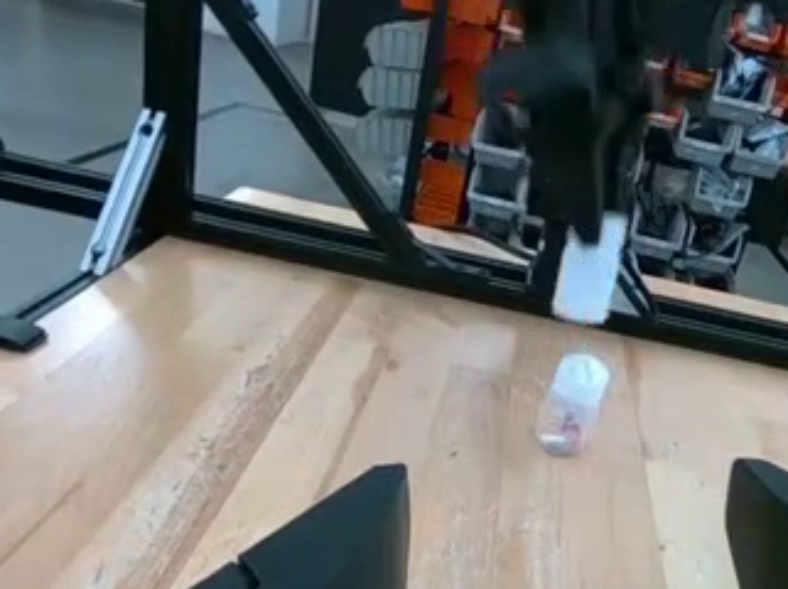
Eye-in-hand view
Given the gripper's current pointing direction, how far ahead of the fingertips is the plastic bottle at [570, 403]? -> 37.1 centimeters
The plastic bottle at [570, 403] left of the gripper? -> No
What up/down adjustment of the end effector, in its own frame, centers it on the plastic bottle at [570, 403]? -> Down 14.9 centimeters
